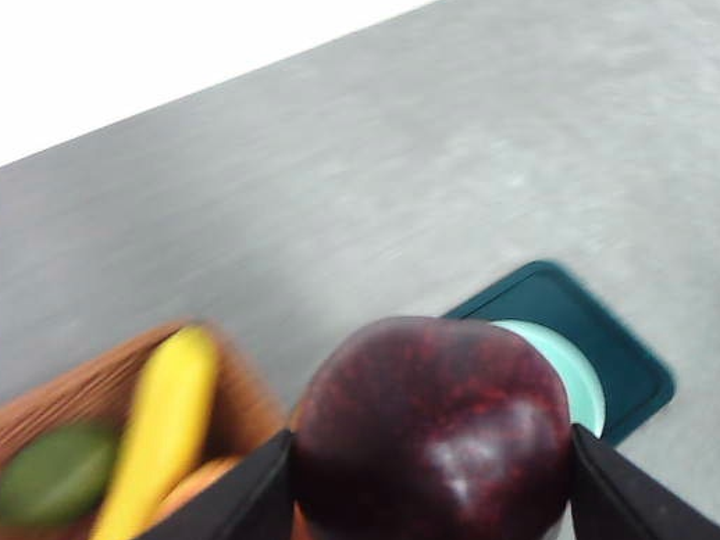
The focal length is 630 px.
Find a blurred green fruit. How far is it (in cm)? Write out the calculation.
Pixel: (56, 472)
Endpoints: (54, 428), (54, 528)
Apparent size = 528 − 428 = 100 px
Real size ≈ 5.8 cm
Distance from the camera = focal length × real size / apparent size = 630 × 5.8 / 100 = 36.5 cm
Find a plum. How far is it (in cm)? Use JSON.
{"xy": [435, 476], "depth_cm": 9.9}
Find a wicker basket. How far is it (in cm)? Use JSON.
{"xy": [35, 432], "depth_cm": 39.5}
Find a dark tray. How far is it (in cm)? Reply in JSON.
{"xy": [624, 363], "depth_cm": 51.6}
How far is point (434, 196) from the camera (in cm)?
60.2
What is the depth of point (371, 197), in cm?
59.5
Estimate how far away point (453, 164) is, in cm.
62.7
